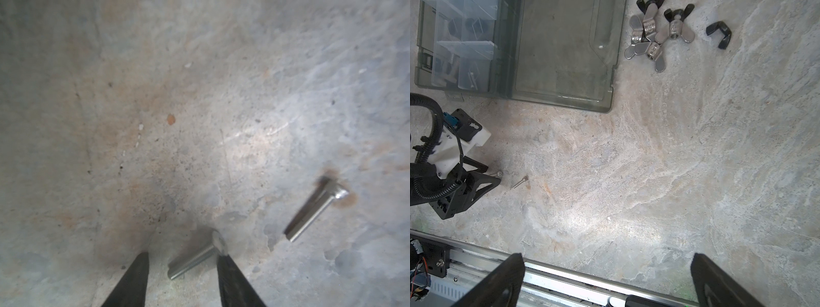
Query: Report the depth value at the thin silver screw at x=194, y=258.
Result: 92 mm.
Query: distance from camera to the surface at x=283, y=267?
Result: 106 mm.
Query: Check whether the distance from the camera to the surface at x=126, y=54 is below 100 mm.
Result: Yep.
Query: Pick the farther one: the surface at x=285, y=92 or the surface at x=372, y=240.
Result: The surface at x=372, y=240.
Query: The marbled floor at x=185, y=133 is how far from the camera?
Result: 70 mm.
